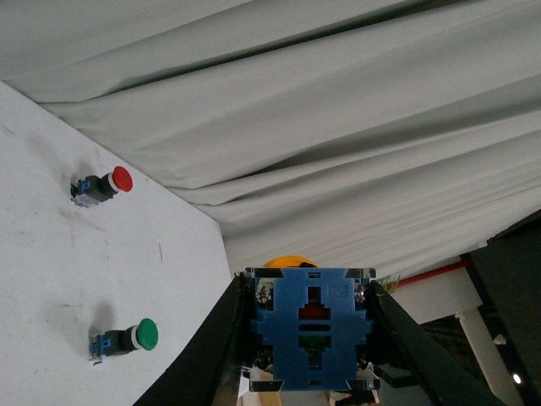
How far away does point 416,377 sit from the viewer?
0.066 m

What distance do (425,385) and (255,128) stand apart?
564 millimetres

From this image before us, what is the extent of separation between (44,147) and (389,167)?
2.234ft

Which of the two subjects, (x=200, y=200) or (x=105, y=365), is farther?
(x=200, y=200)

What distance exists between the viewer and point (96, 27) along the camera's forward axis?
342mm

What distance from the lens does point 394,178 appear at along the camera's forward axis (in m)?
0.877

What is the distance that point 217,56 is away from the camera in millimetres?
425

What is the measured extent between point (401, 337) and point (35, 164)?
0.489 metres

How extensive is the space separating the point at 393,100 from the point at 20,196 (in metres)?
0.577

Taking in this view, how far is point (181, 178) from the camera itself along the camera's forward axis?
0.702 metres

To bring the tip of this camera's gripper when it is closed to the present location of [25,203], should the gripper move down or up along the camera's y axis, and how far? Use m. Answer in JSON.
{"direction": "up", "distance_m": 0.026}

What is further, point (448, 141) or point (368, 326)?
point (448, 141)

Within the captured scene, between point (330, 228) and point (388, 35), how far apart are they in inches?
25.77

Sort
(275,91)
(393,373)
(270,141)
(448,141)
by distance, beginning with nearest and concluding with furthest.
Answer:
1. (393,373)
2. (275,91)
3. (270,141)
4. (448,141)

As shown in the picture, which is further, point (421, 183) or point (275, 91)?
point (421, 183)

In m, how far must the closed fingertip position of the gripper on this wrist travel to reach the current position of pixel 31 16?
0.391

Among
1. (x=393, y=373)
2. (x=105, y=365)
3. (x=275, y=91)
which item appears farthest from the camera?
(x=275, y=91)

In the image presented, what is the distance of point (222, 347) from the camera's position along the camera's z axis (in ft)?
0.227

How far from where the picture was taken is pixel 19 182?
39.2 cm

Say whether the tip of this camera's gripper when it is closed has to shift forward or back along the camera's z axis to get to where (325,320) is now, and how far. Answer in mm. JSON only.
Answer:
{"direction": "back", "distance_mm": 18}

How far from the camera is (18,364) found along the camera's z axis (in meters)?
0.322

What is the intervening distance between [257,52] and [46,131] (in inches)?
12.23

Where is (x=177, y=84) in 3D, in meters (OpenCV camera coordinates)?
(-0.127, -0.166, 0.453)

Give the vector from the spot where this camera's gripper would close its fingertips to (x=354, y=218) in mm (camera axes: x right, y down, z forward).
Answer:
(242, 13, 911)

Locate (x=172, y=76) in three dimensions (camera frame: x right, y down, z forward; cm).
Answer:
(-13.1, -17.4, 44.7)

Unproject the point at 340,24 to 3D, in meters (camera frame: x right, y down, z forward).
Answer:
(0.087, -0.230, 0.421)

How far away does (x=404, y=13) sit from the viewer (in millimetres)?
437
